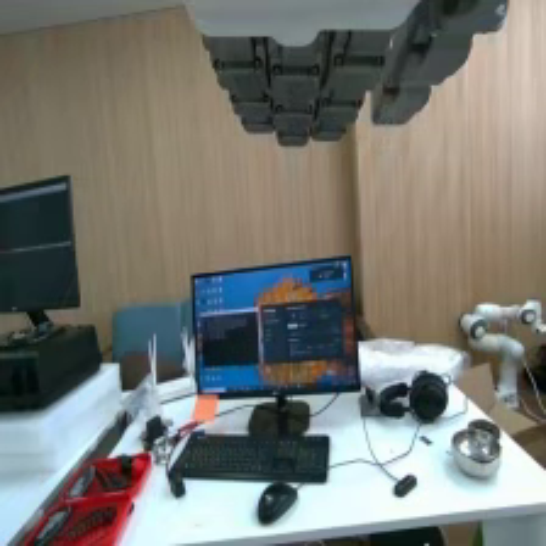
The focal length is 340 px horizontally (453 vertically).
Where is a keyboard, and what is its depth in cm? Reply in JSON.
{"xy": [298, 459], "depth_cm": 90.3}
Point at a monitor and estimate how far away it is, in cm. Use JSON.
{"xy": [37, 271], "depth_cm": 110.4}
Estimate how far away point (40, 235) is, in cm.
109.1
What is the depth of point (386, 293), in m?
2.55
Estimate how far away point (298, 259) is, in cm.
277.1
